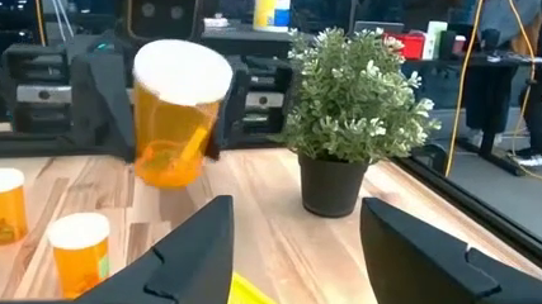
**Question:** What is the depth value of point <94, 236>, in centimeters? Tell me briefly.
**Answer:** Seen from the camera, point <94, 236> lies at a depth of 32.4 cm.

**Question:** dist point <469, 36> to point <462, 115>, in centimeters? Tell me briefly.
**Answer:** Measured point to point, point <469, 36> and point <462, 115> are 84.7 cm apart.

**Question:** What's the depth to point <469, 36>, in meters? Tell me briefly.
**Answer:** Point <469, 36> has a depth from the camera of 2.642 m.

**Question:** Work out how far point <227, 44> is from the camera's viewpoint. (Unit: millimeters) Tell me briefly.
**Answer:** The z-distance from the camera to point <227, 44> is 1157 mm.

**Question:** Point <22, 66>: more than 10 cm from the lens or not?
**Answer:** Yes.

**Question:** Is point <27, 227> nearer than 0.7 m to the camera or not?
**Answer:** Yes.

